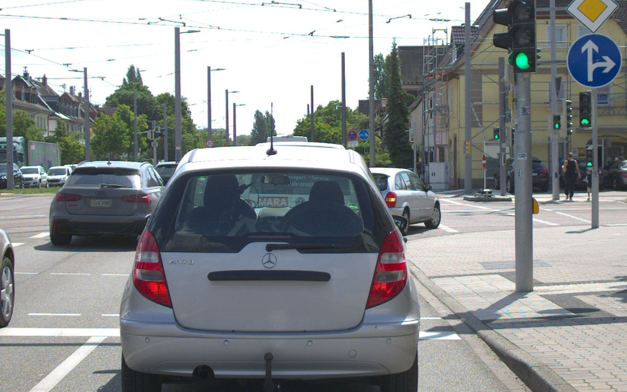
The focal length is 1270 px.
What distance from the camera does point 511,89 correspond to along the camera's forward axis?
58478 mm

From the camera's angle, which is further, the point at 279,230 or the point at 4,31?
the point at 4,31

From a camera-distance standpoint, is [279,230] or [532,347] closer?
[279,230]

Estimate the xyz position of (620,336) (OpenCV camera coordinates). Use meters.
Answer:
(2.45, 1.12, 10.19)

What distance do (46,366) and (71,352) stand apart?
85cm

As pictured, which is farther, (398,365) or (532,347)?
(532,347)

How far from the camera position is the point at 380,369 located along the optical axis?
6.83 m

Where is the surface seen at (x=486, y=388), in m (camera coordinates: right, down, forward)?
(1.14, 1.26, 8.42)

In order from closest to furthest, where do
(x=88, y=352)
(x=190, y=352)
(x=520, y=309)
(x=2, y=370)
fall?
(x=190, y=352) → (x=2, y=370) → (x=88, y=352) → (x=520, y=309)

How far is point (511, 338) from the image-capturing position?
10.4 meters

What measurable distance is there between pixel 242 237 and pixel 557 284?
762 centimetres

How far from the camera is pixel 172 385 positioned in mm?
6820

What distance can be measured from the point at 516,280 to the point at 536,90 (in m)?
52.1

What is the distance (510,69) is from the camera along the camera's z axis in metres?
58.5

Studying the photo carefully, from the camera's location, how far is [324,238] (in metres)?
6.85

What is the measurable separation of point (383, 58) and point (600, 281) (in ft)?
190

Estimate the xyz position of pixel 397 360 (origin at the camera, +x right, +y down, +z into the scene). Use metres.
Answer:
(0.45, 0.87, 6.83)

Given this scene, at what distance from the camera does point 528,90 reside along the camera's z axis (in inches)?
2618

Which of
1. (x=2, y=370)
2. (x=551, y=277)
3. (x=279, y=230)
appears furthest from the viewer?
(x=551, y=277)

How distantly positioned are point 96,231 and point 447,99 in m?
58.2

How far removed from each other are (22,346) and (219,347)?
3670 millimetres

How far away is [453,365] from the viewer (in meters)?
9.27

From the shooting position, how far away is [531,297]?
1379 cm
